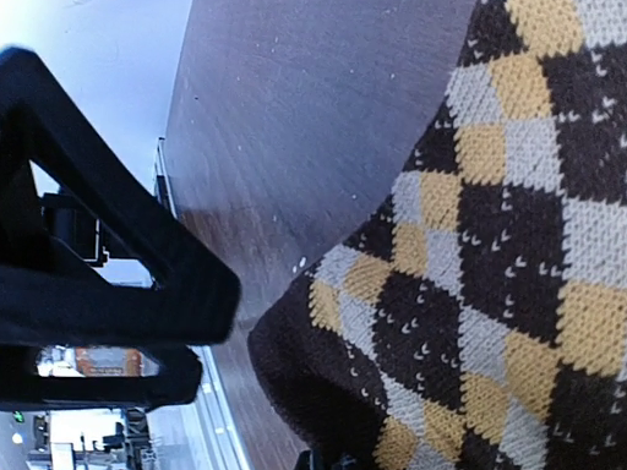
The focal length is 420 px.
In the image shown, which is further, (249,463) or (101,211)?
(249,463)

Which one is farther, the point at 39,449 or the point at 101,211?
the point at 39,449

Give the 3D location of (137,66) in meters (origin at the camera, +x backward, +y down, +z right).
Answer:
(-0.542, -0.249, -0.259)

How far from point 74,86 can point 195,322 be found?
0.60 meters

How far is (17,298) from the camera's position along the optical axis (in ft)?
0.20

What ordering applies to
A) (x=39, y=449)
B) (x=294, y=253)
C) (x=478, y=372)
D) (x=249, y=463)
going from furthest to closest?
(x=39, y=449), (x=249, y=463), (x=294, y=253), (x=478, y=372)

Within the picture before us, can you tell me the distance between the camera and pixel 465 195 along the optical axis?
74 millimetres

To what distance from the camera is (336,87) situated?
134mm

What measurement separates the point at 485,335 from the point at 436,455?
0.03 metres

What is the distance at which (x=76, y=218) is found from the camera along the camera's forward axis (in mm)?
390

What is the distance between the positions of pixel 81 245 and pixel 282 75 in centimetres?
33.6

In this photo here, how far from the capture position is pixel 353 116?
0.406 ft

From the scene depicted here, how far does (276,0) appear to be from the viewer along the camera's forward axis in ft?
0.63

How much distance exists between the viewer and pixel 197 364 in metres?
0.13

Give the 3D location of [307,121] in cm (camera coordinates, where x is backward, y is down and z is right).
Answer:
(-15.2, -4.2, -0.2)

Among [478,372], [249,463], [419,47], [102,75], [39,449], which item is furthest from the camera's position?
[39,449]

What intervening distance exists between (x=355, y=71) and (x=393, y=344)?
0.08 m

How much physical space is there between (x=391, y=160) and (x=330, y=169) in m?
0.03

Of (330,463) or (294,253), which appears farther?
(294,253)

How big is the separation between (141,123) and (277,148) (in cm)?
50.4

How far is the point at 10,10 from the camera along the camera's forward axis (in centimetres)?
41.6

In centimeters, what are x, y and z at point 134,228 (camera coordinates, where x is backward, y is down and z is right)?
(-8.0, -0.2, -3.7)

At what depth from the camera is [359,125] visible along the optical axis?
12.1 centimetres
